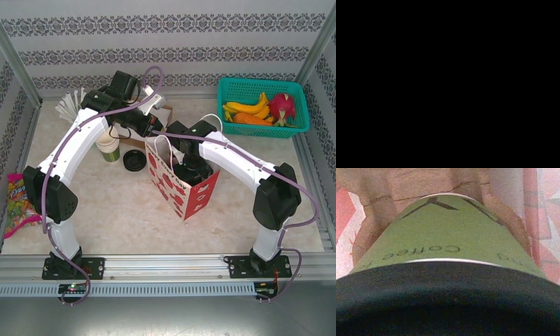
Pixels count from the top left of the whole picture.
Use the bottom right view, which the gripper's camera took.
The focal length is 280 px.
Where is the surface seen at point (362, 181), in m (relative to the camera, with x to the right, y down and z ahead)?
(-0.046, -0.038, 0.149)

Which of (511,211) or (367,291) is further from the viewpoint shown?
(511,211)

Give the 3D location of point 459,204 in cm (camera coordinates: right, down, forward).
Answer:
(0.5, -2.1, 12.4)

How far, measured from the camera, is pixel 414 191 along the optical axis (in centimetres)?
14.9

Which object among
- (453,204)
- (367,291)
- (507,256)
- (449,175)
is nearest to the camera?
(367,291)

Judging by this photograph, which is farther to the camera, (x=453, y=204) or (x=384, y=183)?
(x=384, y=183)

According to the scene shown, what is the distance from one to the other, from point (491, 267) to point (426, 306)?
1.6 cm

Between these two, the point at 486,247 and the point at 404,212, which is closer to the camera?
the point at 486,247

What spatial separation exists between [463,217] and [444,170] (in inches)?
1.84

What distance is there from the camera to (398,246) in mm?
84

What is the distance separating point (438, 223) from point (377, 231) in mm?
73

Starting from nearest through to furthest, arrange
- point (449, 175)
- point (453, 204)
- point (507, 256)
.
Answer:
point (507, 256) < point (453, 204) < point (449, 175)

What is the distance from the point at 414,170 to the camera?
0.146m

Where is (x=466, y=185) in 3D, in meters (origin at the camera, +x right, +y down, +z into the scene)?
(0.010, -0.035, 0.149)

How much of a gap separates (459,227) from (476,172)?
2.40 inches

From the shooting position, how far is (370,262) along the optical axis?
0.080m

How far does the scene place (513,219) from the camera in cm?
15.6

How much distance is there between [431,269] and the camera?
5.8 cm

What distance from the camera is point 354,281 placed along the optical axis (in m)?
0.060

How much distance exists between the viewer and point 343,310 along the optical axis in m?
0.055

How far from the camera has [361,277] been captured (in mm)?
60

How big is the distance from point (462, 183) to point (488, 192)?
15mm
